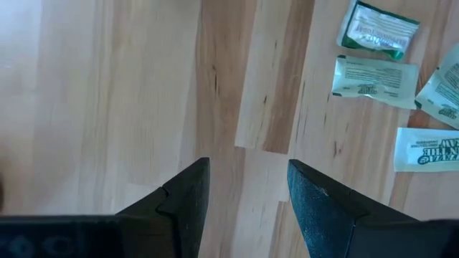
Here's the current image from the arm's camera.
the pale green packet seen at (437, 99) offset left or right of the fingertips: Right by 148 mm
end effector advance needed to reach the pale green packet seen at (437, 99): 78 mm
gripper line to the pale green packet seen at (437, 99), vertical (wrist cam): Up by 18 mm
